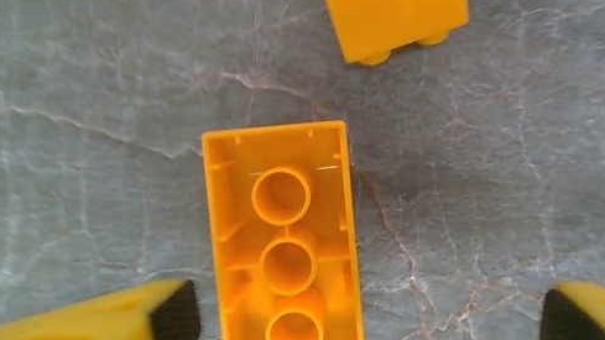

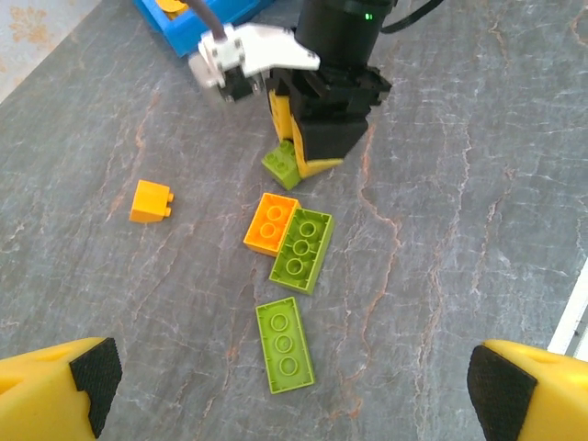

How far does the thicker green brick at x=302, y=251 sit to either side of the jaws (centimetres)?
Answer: 0.7 cm to the right
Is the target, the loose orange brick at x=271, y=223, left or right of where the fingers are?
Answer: left
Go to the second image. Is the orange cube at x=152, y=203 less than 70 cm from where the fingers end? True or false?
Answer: true
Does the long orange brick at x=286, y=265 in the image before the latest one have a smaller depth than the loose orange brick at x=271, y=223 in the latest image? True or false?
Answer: true
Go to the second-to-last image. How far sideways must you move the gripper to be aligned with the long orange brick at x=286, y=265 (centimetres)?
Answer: 2.0 cm to the left
